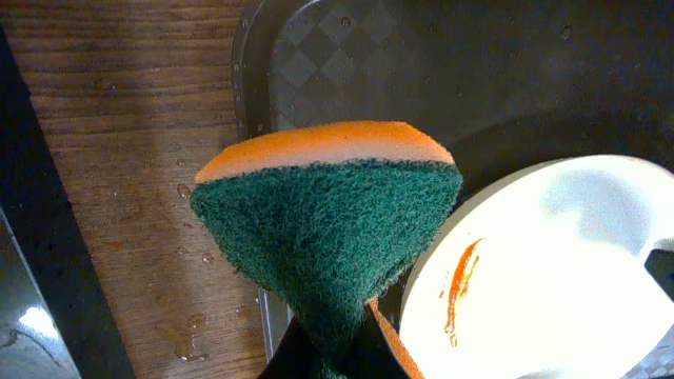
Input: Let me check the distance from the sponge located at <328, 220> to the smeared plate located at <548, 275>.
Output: 8.2 inches.
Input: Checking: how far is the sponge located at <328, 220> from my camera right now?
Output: 2.6 inches.
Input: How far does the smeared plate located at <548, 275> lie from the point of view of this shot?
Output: 8.5 inches.
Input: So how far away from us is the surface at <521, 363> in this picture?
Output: 9.5 inches.
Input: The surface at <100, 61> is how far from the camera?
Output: 5.4 inches.
